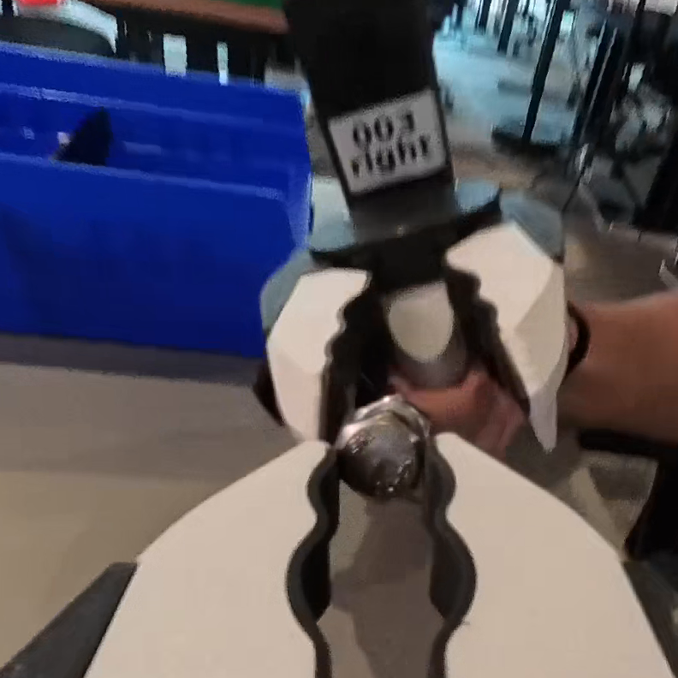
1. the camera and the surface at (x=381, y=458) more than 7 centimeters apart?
yes
